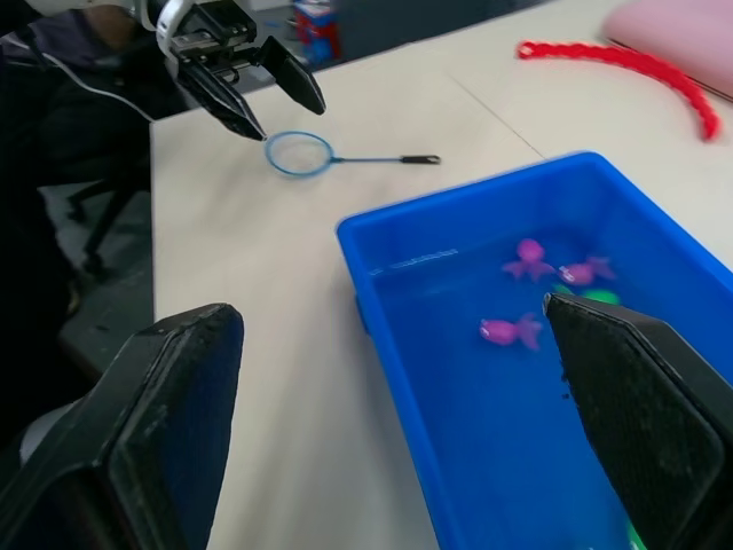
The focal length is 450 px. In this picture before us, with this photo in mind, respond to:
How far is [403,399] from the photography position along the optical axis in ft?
0.701

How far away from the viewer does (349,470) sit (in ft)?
0.894

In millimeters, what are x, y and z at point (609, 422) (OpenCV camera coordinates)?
(41, 25, 75)

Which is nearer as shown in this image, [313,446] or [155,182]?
[313,446]

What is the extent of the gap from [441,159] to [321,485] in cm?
32.8

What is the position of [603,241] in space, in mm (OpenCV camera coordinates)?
(170, -22, 319)

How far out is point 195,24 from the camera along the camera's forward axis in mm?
321

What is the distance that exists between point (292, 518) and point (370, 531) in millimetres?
47

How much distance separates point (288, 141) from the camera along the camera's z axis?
1.703ft

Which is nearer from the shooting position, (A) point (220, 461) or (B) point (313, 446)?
(A) point (220, 461)

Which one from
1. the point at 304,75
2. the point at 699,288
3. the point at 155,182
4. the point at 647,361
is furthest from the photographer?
the point at 155,182

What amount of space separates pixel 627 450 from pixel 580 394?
0.016m

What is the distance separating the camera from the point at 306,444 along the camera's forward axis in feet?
0.943

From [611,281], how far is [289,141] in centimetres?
36.7

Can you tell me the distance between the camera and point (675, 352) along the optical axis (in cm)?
6.6

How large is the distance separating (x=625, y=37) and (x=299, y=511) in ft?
2.046

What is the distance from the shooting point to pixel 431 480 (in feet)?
0.612

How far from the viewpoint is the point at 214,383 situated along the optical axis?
7.8 centimetres

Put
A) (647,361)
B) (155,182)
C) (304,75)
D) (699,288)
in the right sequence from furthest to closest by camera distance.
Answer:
(155,182) > (304,75) > (699,288) > (647,361)

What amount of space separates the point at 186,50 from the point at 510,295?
290mm

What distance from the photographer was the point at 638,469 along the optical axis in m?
0.068

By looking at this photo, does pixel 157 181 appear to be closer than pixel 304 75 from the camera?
No

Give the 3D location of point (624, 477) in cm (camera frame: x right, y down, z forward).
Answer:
(4.2, 3.3, 7.1)
